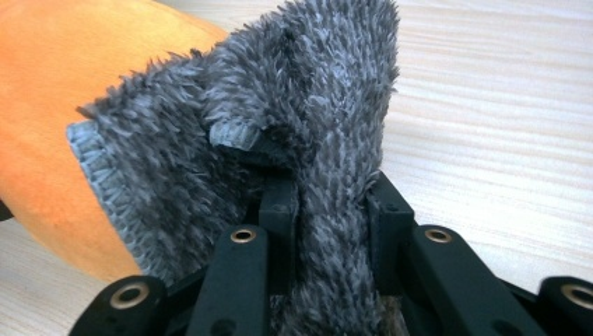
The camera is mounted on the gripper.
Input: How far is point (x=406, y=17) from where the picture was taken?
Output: 270 mm
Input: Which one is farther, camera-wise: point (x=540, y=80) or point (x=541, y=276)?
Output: point (x=540, y=80)
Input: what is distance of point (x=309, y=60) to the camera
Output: 91 mm
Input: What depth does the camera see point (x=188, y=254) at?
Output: 93 mm
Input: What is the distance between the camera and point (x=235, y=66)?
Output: 89 mm
